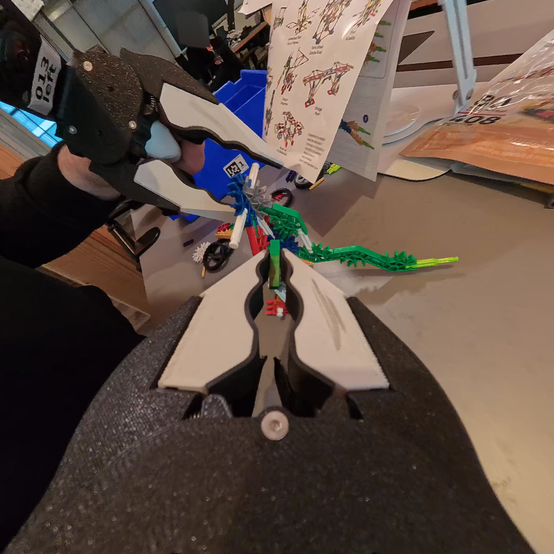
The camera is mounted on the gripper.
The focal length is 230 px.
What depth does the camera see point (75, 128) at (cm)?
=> 17 cm
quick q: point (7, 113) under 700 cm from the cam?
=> yes
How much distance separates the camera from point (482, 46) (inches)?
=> 13 in
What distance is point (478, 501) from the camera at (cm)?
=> 4 cm
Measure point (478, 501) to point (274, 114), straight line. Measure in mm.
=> 313 mm
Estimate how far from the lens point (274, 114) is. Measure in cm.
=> 26 cm
